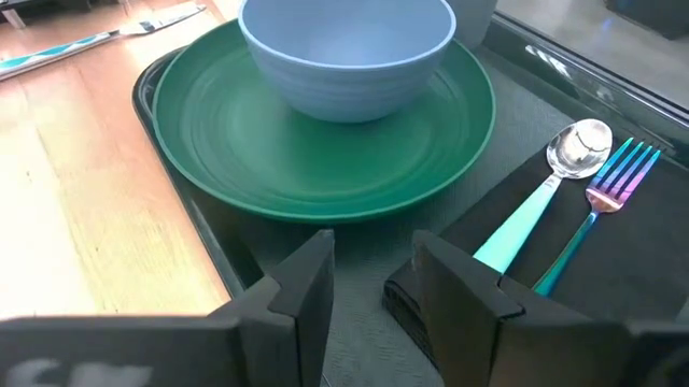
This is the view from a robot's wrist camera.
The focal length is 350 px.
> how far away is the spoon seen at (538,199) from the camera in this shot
23.9 centimeters
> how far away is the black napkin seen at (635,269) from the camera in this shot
21.2 centimeters
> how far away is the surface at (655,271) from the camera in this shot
21.1 centimeters
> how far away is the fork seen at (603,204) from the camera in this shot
23.8 centimeters
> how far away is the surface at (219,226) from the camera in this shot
22.3 centimeters
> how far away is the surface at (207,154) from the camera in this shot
24.6 centimeters
